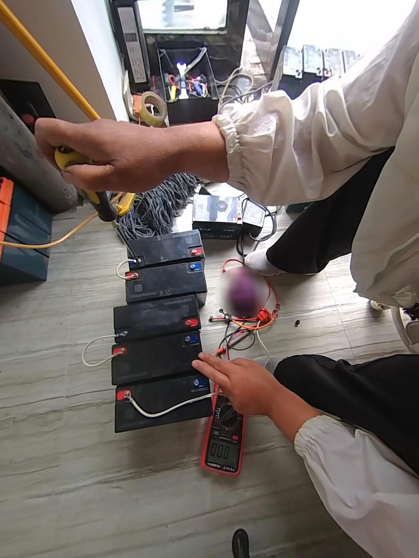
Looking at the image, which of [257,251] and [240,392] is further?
[257,251]

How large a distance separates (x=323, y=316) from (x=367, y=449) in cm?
41.9

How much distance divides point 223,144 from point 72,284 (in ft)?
1.968

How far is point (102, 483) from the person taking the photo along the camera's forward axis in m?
0.456

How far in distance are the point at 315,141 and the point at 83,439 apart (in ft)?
2.479

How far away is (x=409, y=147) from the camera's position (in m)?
0.159

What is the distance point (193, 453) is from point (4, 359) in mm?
563

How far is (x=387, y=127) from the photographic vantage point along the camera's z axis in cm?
18.7

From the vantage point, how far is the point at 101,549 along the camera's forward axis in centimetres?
42.3

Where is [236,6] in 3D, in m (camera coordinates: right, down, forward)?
(0.152, -1.514, 1.074)

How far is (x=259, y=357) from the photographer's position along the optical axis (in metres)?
0.543

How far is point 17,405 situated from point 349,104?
2.839 feet

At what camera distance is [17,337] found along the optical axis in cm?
54.7

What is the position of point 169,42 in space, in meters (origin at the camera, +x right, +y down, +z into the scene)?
(-0.180, -1.072, 0.875)

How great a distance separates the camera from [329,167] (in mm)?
254

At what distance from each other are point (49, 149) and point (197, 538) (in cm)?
75.7

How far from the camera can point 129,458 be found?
472 millimetres

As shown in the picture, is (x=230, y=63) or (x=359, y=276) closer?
(x=359, y=276)

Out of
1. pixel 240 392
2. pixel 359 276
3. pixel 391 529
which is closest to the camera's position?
pixel 391 529

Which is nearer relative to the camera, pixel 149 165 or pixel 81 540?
pixel 149 165

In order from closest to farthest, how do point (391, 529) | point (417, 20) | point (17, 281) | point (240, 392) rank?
point (417, 20)
point (391, 529)
point (240, 392)
point (17, 281)

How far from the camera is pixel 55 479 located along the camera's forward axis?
455 millimetres

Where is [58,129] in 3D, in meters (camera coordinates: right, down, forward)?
(-0.142, -0.141, 0.181)
